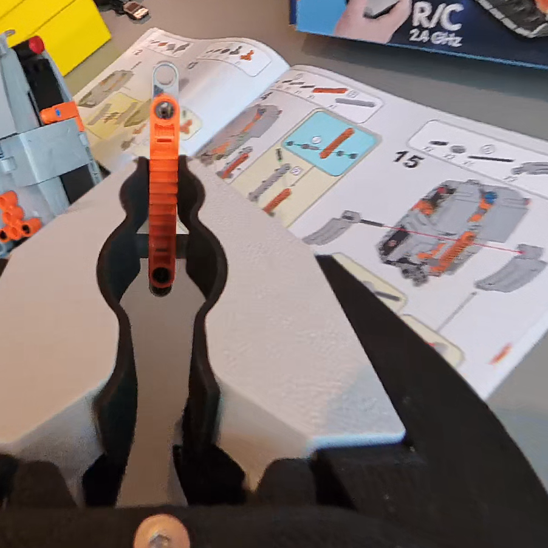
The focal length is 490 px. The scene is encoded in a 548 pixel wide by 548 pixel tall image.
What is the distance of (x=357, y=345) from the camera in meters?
0.084

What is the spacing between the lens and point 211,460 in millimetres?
184

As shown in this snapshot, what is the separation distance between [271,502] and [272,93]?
0.826ft

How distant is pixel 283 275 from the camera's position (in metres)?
0.094

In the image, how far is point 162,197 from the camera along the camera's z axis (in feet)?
0.427

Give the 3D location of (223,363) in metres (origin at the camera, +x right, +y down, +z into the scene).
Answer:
(-0.009, 0.013, 0.077)

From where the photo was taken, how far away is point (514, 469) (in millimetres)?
72

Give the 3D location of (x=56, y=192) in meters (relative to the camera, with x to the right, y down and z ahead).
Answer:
(-0.106, -0.040, 0.216)

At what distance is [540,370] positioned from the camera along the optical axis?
0.173m

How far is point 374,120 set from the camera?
0.803 ft

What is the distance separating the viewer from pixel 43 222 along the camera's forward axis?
222 mm

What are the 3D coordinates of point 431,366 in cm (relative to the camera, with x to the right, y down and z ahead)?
(2.2, 1.3, 8.4)

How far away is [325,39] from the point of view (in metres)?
0.303
